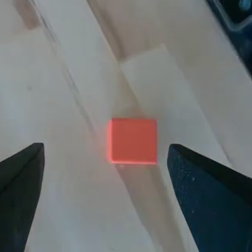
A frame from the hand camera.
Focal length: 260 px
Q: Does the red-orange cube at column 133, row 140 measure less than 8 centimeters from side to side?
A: yes
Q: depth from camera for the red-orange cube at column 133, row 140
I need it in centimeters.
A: 16.7 centimeters
